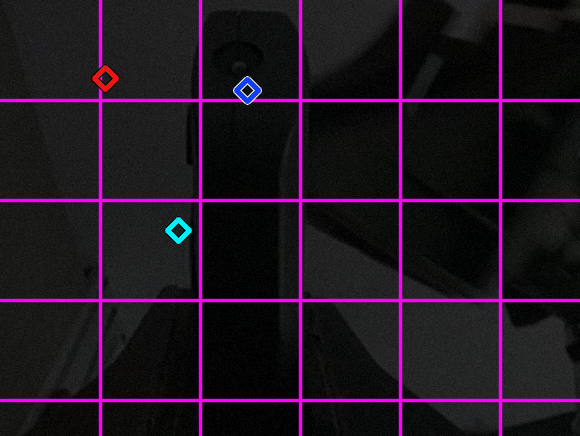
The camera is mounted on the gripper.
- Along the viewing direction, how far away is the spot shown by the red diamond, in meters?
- 0.759 m
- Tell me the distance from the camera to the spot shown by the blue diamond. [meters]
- 0.097 m
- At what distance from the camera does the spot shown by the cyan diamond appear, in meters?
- 0.808 m
